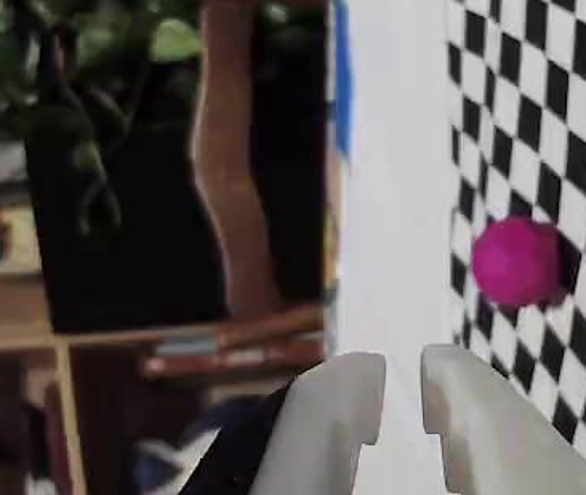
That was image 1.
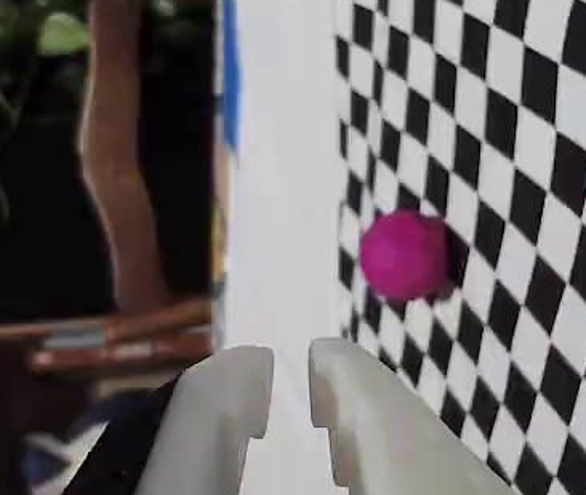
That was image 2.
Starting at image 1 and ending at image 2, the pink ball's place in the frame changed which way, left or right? left
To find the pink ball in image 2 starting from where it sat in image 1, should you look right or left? left
